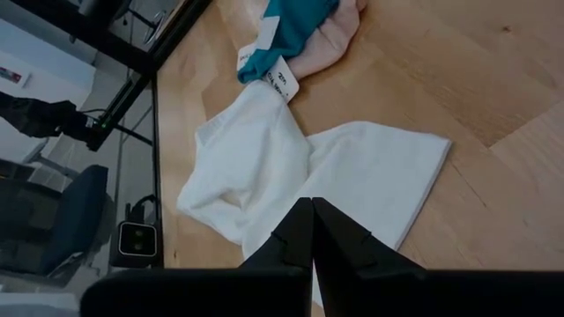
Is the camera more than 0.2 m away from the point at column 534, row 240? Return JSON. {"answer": false}
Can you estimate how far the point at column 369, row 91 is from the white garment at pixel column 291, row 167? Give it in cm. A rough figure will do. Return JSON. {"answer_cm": 9}
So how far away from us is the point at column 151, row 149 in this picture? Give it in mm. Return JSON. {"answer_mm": 508}
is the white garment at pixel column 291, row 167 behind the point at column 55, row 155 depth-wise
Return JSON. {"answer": false}
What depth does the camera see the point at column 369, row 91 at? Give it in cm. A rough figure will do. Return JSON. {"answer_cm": 24}
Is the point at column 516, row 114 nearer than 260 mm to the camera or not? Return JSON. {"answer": true}
